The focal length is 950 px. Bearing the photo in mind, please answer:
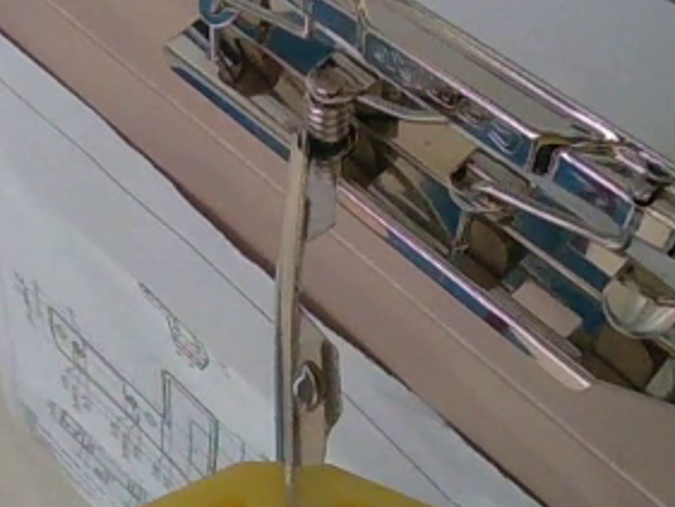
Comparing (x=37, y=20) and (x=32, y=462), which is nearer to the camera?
(x=37, y=20)

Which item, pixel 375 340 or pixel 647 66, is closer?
pixel 647 66

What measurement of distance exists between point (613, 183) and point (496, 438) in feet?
0.186

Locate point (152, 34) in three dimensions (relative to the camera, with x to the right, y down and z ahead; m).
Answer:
(-0.032, -0.038, 0.159)

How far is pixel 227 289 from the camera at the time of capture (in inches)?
7.35

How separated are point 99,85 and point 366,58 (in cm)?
8.2

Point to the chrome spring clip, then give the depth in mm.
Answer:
(481, 162), 116 mm

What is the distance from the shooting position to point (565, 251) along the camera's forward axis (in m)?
0.113

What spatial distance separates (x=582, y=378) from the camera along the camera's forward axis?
11.8 cm

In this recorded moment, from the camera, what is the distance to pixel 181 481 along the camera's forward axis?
272 millimetres

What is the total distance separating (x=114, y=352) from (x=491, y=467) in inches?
5.39

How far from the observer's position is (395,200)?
131 mm

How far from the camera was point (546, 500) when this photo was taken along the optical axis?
0.478 ft

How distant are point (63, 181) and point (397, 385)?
0.339 feet

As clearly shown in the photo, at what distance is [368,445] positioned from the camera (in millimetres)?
175

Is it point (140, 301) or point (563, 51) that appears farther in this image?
point (140, 301)

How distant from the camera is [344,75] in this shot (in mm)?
124

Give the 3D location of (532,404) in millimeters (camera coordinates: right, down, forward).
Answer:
(27, 21, 136)
